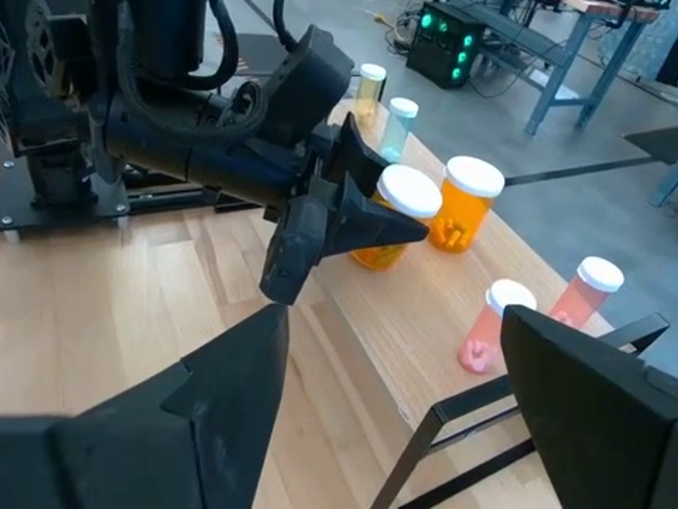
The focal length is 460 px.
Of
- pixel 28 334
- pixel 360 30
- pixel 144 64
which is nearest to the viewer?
pixel 144 64

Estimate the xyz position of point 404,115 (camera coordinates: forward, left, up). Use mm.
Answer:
(427, -62, 131)

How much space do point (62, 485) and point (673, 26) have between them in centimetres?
542.5

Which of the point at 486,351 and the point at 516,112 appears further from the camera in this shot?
the point at 516,112

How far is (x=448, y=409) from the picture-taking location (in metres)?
0.227

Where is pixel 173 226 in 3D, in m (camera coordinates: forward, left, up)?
(0.546, 0.198, 0.033)

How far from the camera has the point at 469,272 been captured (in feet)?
1.180

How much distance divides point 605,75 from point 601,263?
3.864 m

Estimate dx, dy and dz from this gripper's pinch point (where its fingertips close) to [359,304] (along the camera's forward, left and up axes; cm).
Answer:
(20.2, -0.1, -1.7)

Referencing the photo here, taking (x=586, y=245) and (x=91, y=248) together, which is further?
(x=586, y=245)

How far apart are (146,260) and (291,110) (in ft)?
1.023

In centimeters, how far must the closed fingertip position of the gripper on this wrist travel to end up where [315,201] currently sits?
14.7

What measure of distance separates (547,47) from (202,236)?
11.142ft

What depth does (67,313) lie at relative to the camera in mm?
431

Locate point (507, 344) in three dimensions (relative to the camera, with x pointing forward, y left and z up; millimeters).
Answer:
(104, -39, -21)

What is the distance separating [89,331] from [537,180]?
8.814 ft

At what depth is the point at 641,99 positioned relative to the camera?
4294 mm

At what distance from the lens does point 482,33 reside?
3360mm

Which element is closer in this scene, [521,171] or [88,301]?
[88,301]

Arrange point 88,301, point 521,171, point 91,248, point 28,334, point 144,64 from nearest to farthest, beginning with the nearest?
point 144,64
point 28,334
point 88,301
point 91,248
point 521,171

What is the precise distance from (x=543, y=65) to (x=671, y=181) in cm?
149.4

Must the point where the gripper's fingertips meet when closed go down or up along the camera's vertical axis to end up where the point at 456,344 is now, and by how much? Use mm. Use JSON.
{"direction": "down", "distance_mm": 42}

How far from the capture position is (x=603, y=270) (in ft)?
0.959

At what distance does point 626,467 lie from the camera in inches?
2.60

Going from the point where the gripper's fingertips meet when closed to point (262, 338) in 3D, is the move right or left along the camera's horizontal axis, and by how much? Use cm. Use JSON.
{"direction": "left", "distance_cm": 2.8}

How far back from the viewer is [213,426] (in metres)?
0.069

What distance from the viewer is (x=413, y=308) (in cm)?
31.7
